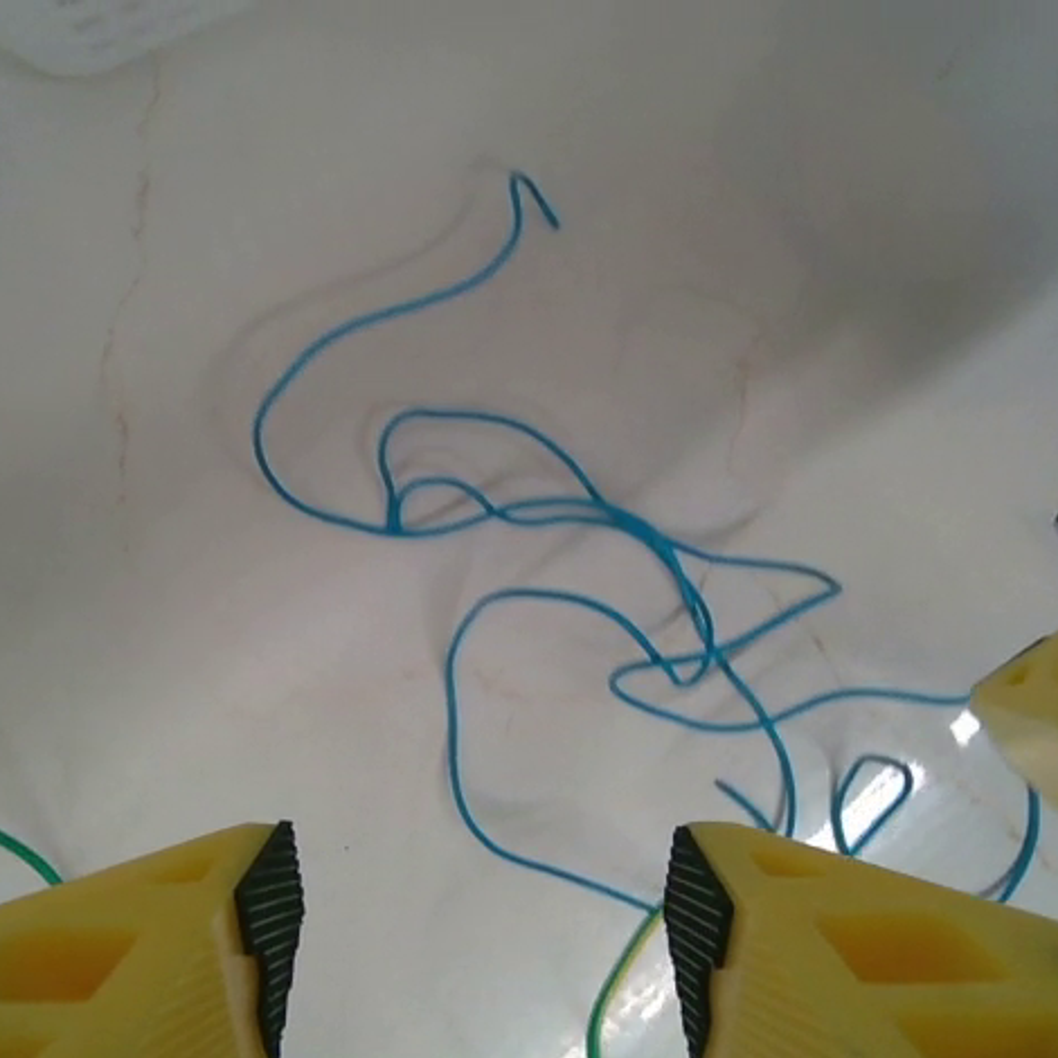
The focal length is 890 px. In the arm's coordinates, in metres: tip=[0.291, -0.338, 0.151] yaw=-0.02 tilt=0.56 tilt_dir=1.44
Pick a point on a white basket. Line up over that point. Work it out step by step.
White basket: at (57, 34)
Where the gripper would land: (449, 733)
Offset right in the image ≈ -0.088 m
Offset up in the image ≈ 0.163 m
Image right, in the arm's axes = (cos(yaw), sin(yaw)) = (cos(-0.02), sin(-0.02)) = (1.000, -0.020)
Image up, in the arm's axes = (-sin(yaw), cos(yaw)) = (0.020, 1.000)
Move = offset right × image right + offset up × image up = -0.088 × (1.000, -0.020) + 0.163 × (0.020, 1.000) = (-0.085, 0.165) m
New position = tip + move = (0.291, -0.338) + (-0.085, 0.165) = (0.206, -0.173) m
Length of the move = √((-0.085)² + 0.165²) = 0.186 m
Lined up before moving (within 0.02 m)? 0.186 ≥ 0.02, so no
